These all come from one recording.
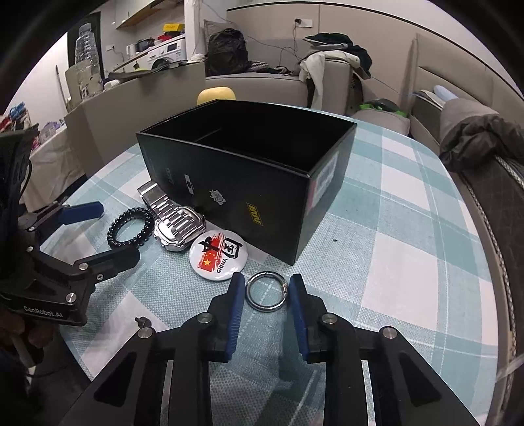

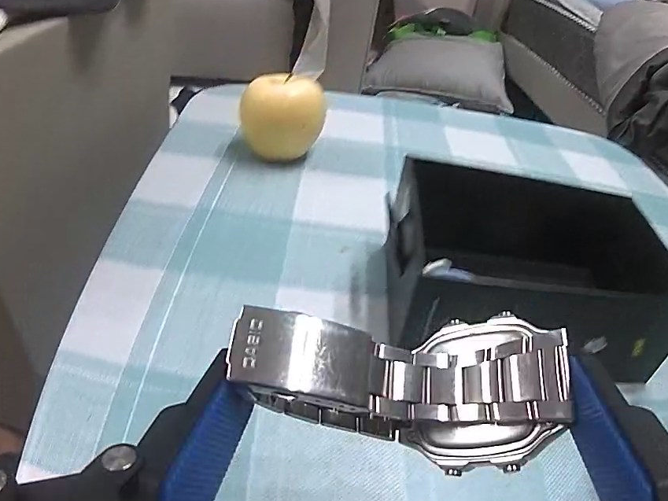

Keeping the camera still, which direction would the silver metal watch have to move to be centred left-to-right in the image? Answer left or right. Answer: left
